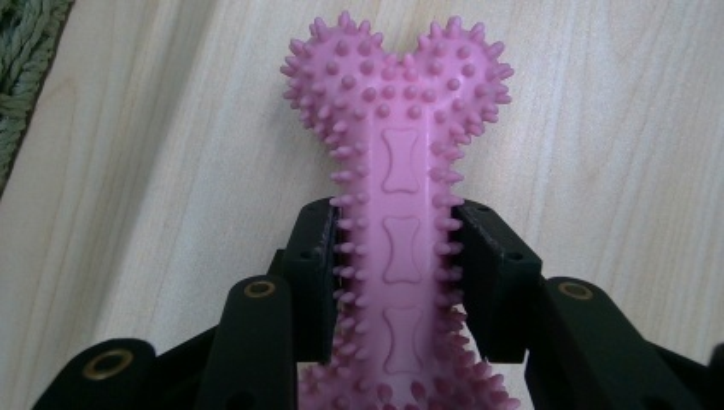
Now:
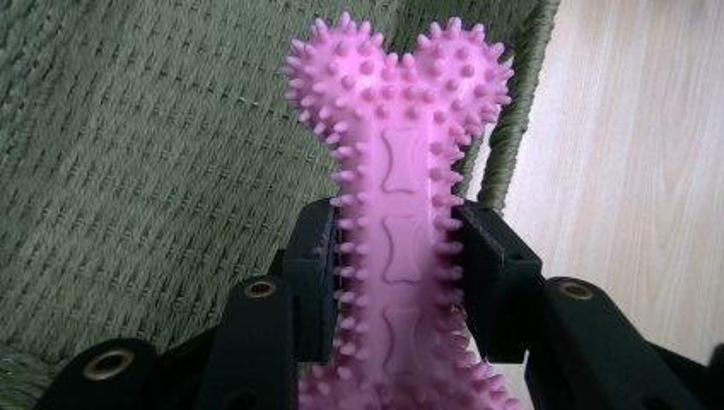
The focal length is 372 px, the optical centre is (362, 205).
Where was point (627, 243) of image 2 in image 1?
[538, 50]
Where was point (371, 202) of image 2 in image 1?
moved
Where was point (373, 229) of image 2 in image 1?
moved
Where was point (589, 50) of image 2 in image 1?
out of view
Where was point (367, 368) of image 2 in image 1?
moved
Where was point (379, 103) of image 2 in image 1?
moved
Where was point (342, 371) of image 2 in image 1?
moved
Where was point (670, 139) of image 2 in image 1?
out of view
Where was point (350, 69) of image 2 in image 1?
moved
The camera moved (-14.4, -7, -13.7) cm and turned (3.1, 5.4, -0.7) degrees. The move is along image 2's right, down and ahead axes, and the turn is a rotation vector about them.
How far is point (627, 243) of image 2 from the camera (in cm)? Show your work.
Same point in image 1: (538, 50)
Lens distortion: small
With the camera's turn undone = (538, 50) rotated by (-3.1, -5.4, 0.7) degrees = (495, 80)
Shift in y = 80 - 243 = -163 px
Pixels from centre = 80 - 205 = -125 px
Depth = (focal length × move down - pixels from centre × move ahead) / shift = (372 × (-7) - (-125) × (-13.7)) / (-163) = (-2604 - 1712.5) / (-163) = -4316.5 / (-163) = 26.5 cm
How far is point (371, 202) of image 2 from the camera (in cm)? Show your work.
Same point in image 1: it moved, so can't triangulate
Estimated depth ≈ 7.8 cm
